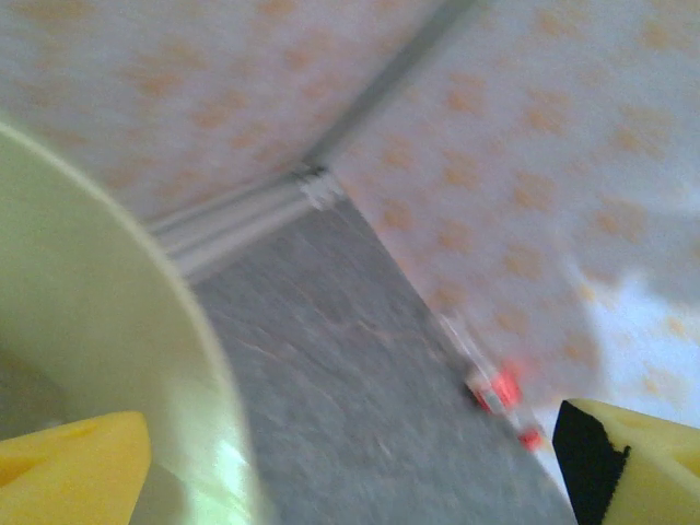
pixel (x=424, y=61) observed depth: 0.51 m.
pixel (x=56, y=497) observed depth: 0.07 m.
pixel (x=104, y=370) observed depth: 0.21 m.
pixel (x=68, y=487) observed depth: 0.07 m.
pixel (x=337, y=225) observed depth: 0.62 m.
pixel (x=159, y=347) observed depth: 0.17 m.
